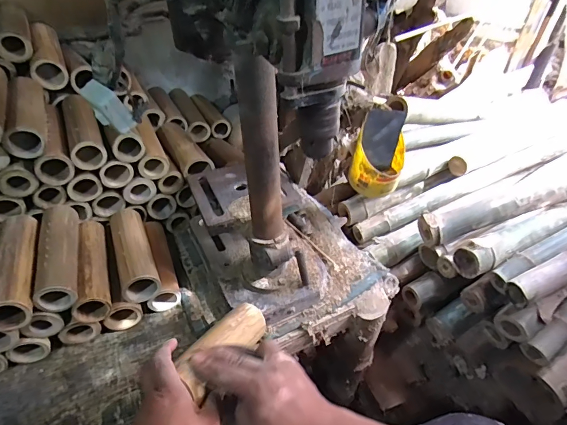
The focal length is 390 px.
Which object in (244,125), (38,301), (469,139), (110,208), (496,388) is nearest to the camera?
(244,125)

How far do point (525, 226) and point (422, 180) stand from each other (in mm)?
233

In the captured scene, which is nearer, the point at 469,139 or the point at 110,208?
the point at 110,208

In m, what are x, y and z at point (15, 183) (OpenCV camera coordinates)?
(-0.406, -0.045, 0.589)

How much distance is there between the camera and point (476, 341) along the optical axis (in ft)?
2.58

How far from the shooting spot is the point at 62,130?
650 millimetres

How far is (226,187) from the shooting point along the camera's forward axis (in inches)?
26.82

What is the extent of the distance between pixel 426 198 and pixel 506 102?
1172 millimetres

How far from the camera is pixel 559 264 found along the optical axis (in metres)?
0.65

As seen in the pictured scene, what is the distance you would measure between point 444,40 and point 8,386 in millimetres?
1342

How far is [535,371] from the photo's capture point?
2.294 feet

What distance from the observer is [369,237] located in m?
0.86

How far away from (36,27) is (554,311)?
1.09 meters

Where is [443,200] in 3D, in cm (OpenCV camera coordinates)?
(36.9, -2.9, 89.9)

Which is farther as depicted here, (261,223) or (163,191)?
(163,191)

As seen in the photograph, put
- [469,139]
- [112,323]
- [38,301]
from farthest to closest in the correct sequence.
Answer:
[469,139]
[112,323]
[38,301]

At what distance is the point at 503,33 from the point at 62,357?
2.04 m

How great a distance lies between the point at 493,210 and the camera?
76.2 cm

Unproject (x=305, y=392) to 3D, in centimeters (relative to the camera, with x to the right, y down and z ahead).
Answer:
(2.3, 19.0, 41.1)

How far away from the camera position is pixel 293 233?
706mm

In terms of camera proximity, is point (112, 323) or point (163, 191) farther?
point (163, 191)

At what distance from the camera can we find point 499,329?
2.322 ft

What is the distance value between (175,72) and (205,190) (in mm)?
405
